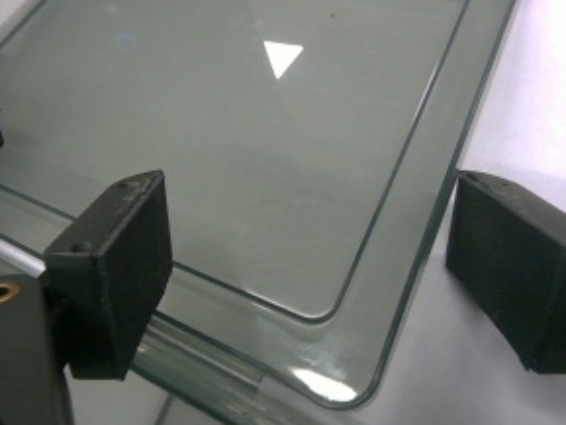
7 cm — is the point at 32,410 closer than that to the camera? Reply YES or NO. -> YES
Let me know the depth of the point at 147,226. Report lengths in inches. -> Roughly 3.3 in from the viewpoint.
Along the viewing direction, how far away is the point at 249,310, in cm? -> It's roughly 9.9 cm from the lens.
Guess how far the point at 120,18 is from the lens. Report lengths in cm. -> Roughly 17.6 cm from the viewpoint.
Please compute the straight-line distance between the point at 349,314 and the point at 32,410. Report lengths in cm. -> Just about 6.3 cm.
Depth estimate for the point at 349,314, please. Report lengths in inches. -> Close to 3.7 in.
